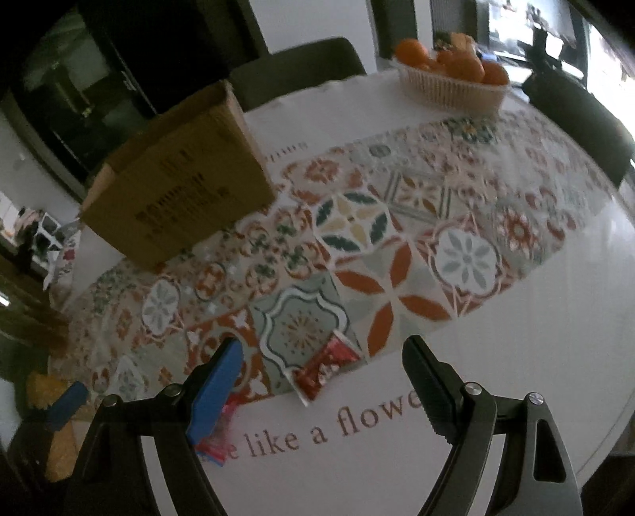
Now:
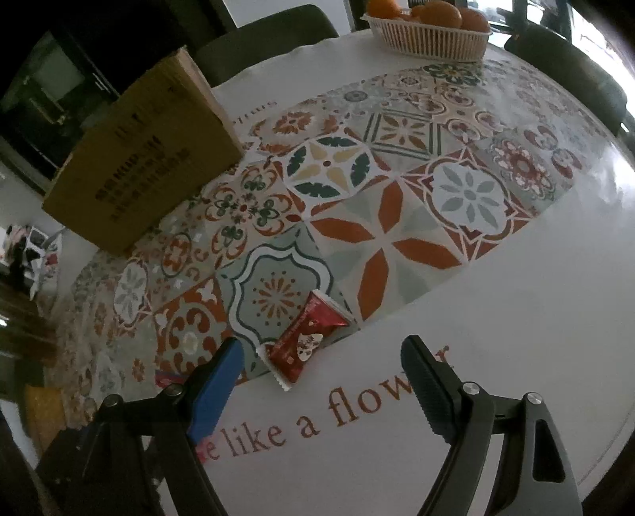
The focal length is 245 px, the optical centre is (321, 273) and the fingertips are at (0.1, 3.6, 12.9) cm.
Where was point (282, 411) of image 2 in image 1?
[299, 422]
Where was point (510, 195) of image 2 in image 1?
[502, 260]
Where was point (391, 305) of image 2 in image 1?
[392, 346]
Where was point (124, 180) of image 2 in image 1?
[165, 207]
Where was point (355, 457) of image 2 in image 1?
[354, 461]
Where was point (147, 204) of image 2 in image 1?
[182, 229]
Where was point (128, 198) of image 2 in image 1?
[166, 222]
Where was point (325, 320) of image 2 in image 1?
[342, 355]
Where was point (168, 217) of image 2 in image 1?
[201, 243]
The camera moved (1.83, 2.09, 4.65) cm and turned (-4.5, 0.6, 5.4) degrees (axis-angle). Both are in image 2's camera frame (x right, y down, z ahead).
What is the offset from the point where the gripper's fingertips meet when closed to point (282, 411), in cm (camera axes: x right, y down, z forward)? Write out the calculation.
Match in image 1: (299, 422)
Lens distortion: too large to triangulate
Estimated depth ≈ 15.3 cm
Right of the camera ≈ -2.7 cm
Down from the camera ≈ 9.8 cm
Offset = (right, down, depth) − fingertips = (-2.7, 9.8, 15.3) − (0.1, 3.6, 12.9) = (-2.8, 6.2, 2.4) cm
Is that point where the fingertips would close? no
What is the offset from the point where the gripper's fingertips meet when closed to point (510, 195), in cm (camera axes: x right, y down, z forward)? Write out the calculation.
Match in image 1: (502, 260)
Lens distortion: too large to triangulate
Estimated depth ≈ 16.5 cm
Right of the camera ≈ 17.2 cm
Down from the camera ≈ -7.1 cm
Offset = (right, down, depth) − fingertips = (17.2, -7.1, 16.5) − (0.1, 3.6, 12.9) = (17.1, -10.7, 3.6) cm
Is that point where the fingertips would close? no
